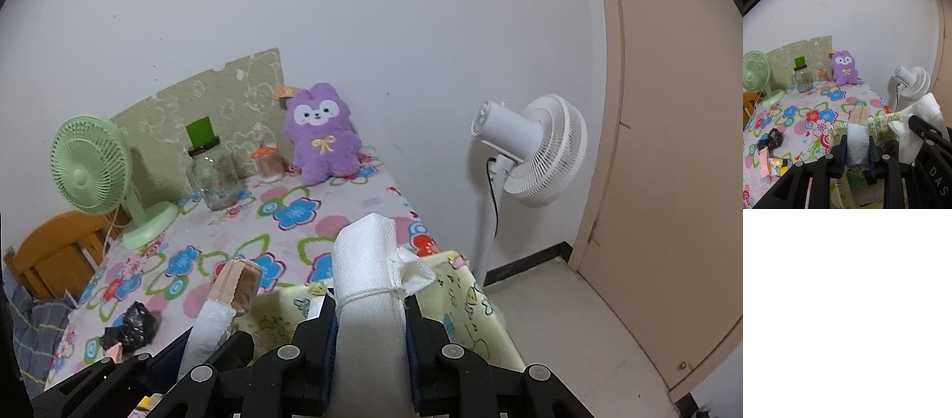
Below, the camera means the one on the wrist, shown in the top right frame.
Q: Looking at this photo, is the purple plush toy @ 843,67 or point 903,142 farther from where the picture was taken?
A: The purple plush toy @ 843,67.
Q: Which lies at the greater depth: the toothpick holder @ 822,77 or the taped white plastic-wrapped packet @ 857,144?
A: The toothpick holder.
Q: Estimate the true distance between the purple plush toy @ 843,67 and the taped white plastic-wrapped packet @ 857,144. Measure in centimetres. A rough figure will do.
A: 47 cm.
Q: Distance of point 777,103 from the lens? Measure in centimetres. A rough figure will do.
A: 43 cm.
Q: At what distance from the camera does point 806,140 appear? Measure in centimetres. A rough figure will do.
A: 25 cm.
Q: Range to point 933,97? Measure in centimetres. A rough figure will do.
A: 9 cm.
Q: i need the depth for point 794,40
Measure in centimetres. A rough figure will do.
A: 43 cm.
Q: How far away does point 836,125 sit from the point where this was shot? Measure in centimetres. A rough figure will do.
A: 16 cm.
